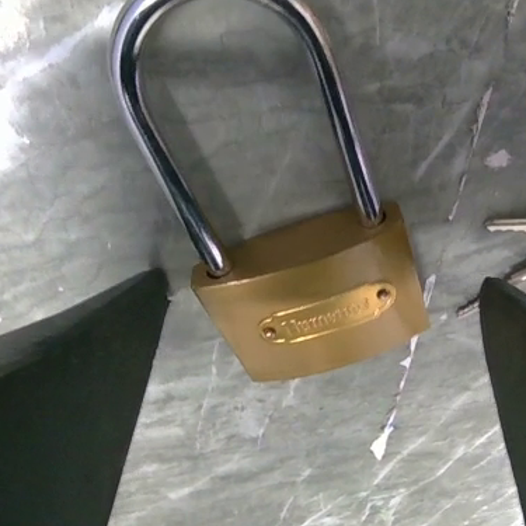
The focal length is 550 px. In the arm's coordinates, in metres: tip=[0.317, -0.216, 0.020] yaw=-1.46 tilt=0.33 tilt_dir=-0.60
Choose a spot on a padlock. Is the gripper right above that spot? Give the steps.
Padlock: pixel (319, 295)
Where the gripper would land: (321, 287)
Gap right in the picture ≈ -0.002 m
Gap up in the picture ≈ 0.002 m
Picture right, in the arm's axes = (cos(yaw), sin(yaw)) = (cos(-1.46), sin(-1.46)) = (0.111, -0.994)
Picture up, in the arm's axes = (-sin(yaw), cos(yaw)) = (0.994, 0.111)
Move = gap right × picture right + gap up × picture up = -0.002 × (0.111, -0.994) + 0.002 × (0.994, 0.111) = (0.002, 0.002) m
New position = tip + move = (0.317, -0.216) + (0.002, 0.002) = (0.319, -0.214) m
Distance to move = √(0.002² + 0.002²) = 0.003 m
Lined up (within 0.02 m)? 0.003 < 0.02, so yes
